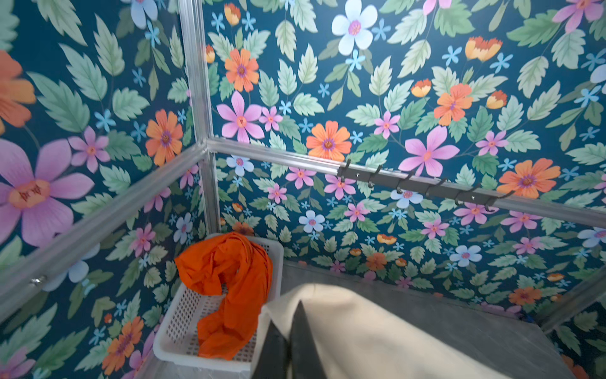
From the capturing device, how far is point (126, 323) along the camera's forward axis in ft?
1.574

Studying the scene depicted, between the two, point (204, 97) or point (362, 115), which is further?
point (204, 97)

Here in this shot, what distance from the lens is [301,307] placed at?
8.6cm

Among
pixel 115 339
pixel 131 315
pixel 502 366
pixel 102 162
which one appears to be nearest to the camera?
pixel 102 162

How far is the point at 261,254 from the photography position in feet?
2.088

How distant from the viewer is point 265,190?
69.1 centimetres

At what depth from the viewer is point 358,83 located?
48.4 centimetres

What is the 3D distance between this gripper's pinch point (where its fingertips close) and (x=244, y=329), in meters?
0.501

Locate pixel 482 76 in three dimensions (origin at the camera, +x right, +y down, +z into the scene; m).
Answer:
(0.397, -0.222, 0.436)

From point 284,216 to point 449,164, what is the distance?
49.5 centimetres

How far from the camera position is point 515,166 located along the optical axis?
0.517 m

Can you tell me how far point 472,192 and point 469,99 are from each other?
216mm

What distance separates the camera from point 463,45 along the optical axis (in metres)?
0.415

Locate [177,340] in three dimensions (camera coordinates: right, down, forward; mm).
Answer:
(-281, 344, 524)

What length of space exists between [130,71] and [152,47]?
0.074 m

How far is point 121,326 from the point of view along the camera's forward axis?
46.8 centimetres

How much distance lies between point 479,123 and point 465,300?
625 mm

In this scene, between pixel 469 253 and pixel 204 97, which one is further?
pixel 469 253

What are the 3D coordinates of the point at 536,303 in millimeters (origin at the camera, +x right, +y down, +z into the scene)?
(836, 354, 717)

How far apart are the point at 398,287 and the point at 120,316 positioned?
834mm

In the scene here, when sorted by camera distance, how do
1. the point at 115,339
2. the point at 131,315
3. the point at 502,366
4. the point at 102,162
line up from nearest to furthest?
the point at 102,162, the point at 115,339, the point at 131,315, the point at 502,366

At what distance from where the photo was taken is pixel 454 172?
552 millimetres

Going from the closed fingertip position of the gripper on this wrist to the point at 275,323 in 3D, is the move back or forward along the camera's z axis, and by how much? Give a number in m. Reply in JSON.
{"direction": "back", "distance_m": 0.017}

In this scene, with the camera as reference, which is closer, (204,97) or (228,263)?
(204,97)

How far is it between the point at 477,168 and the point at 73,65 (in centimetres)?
82.0

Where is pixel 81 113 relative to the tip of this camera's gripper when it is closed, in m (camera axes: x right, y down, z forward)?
(-0.308, -0.160, 0.218)

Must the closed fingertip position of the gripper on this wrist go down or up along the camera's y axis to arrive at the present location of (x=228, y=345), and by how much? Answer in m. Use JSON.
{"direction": "down", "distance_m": 0.267}
